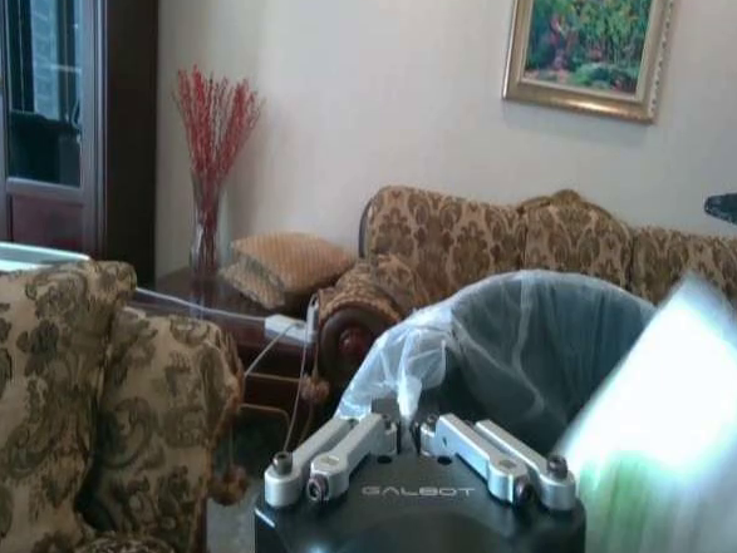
Give the depth of the point at (196,499) relative to the camera. Report lengths in feet. Return JSON.
Answer: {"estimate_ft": 2.6}
What depth would a depth sensor at the camera report for the point at (501,79)? Report lengths in feet. Return JSON.
Answer: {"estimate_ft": 7.0}
Can you see whether the point at (343,287) or the point at (312,157) is farther from the camera? Return JSON.
Answer: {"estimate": "point at (312,157)"}
Is the point at (638,260) nearer than 2.9 feet to the camera or not? Return JSON.
Answer: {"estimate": false}
please estimate depth for the point at (127,124)
Report lengths in feet. Return JSON.
Answer: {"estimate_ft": 6.4}
I want to know how far the point at (178,44) is from the camera. Report lengths in feet. Return JSON.
Answer: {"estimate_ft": 7.1}
